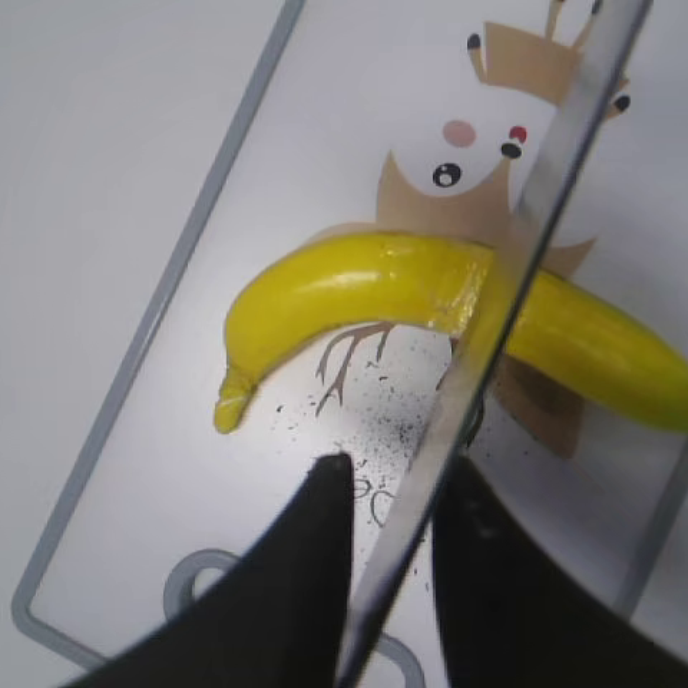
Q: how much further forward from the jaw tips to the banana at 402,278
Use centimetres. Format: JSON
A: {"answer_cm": 13.5}
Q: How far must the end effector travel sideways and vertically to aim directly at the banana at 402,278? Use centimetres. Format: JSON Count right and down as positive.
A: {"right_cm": 0.4, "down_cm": -0.1}
